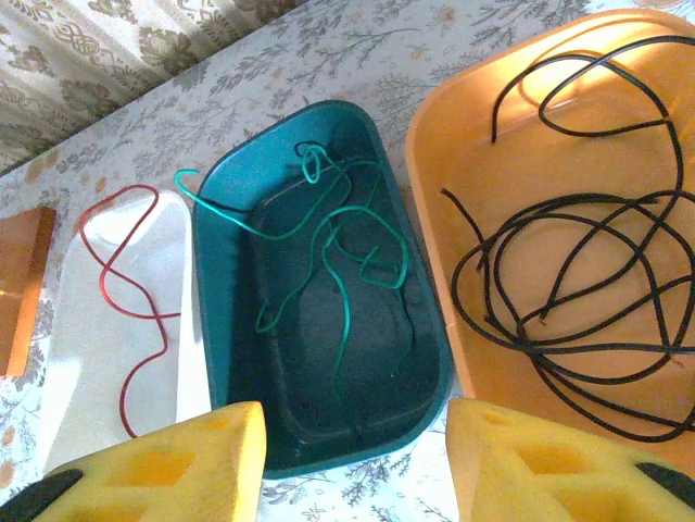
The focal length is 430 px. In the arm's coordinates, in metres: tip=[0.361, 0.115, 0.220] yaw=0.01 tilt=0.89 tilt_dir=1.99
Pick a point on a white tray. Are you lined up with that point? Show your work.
White tray: pixel (88, 360)
Where the gripper would land if lowered vertically: (497, 415)
Error right in the image ≈ -0.356 m
Error up in the image ≈ 0.055 m
Image right, in the arm's axes = (cos(yaw), sin(yaw)) = (cos(0.01), sin(0.01)) = (1.000, 0.010)
Image up, in the arm's axes = (-sin(yaw), cos(yaw)) = (-0.010, 1.000)
Move = error right × image right + error up × image up = -0.356 × (1.000, 0.010) + 0.055 × (-0.010, 1.000) = (-0.357, 0.051) m
New position = tip + move = (0.361, 0.115) + (-0.357, 0.051) = (0.004, 0.166) m
Length of the move = √((-0.357)² + 0.051²) = 0.361 m
Lined up (within 0.02 m)? 0.361 ≥ 0.02, so no
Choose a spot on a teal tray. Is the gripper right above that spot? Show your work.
Teal tray: pixel (218, 283)
Where the gripper would land if lowered vertically: (497, 415)
Error right in the image ≈ -0.187 m
Error up in the image ≈ 0.100 m
Image right, in the arm's axes = (cos(yaw), sin(yaw)) = (cos(0.01), sin(0.01)) = (1.000, 0.010)
Image up, in the arm's axes = (-sin(yaw), cos(yaw)) = (-0.010, 1.000)
Move = error right × image right + error up × image up = -0.187 × (1.000, 0.010) + 0.100 × (-0.010, 1.000) = (-0.188, 0.098) m
New position = tip + move = (0.361, 0.115) + (-0.188, 0.098) = (0.173, 0.213) m
Length of the move = √((-0.188)² + 0.098²) = 0.212 m
Lined up (within 0.02 m)? 0.212 ≥ 0.02, so no
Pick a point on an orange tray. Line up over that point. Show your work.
Orange tray: pixel (456, 131)
Where the gripper would land if lowered vertically: (497, 415)
Error right in the image ≈ 0.003 m
Error up in the image ≈ 0.186 m
Image right, in the arm's axes = (cos(yaw), sin(yaw)) = (cos(0.01), sin(0.01)) = (1.000, 0.010)
Image up, in the arm's axes = (-sin(yaw), cos(yaw)) = (-0.010, 1.000)
Move = error right × image right + error up × image up = 0.003 × (1.000, 0.010) + 0.186 × (-0.010, 1.000) = (0.001, 0.186) m
New position = tip + move = (0.361, 0.115) + (0.001, 0.186) = (0.362, 0.301) m
Length of the move = √(0.001² + 0.186²) = 0.186 m
Lined up already (within 0.02 m)? 0.186 ≥ 0.02, so no
